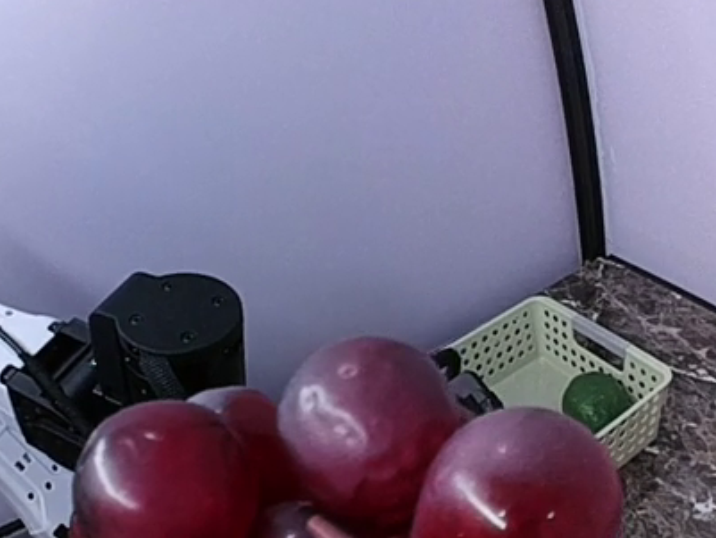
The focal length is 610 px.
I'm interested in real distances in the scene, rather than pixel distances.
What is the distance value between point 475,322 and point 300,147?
0.372 metres

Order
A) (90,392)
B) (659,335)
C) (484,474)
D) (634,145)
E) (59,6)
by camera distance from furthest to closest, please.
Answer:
(634,145) → (659,335) → (59,6) → (90,392) → (484,474)

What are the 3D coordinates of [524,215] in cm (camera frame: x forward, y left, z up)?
(85.4, -23.8, 7.7)

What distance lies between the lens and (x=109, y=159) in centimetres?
58.7

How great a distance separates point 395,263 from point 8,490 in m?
0.525

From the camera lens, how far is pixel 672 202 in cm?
74.1

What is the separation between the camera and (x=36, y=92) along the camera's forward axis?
53.2 centimetres

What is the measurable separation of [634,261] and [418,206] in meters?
0.354

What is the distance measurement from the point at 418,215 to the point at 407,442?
70.5 cm

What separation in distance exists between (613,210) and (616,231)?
0.107 feet

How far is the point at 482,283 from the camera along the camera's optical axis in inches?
33.72

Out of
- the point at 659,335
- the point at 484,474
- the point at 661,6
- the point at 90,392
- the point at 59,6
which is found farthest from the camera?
the point at 659,335

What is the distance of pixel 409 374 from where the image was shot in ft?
0.273

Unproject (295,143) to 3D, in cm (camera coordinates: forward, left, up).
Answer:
(67.3, 6.8, 14.0)

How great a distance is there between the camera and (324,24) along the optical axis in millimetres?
644

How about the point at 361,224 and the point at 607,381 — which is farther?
the point at 361,224

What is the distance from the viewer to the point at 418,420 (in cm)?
8.0

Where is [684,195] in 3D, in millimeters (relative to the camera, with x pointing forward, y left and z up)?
(715, -424, 98)

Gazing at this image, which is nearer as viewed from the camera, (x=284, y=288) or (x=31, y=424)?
(x=31, y=424)

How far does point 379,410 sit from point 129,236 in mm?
597

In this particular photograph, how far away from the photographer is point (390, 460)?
7.7 cm

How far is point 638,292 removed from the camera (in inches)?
30.38

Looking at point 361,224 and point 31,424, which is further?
point 361,224
